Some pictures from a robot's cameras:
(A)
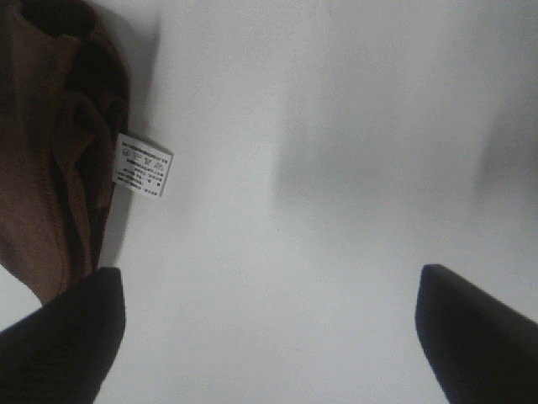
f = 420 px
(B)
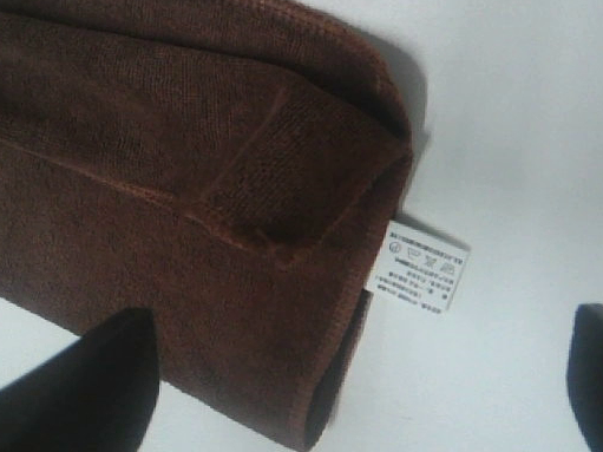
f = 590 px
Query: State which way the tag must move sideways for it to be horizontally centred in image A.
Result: right
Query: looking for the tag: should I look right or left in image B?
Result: right
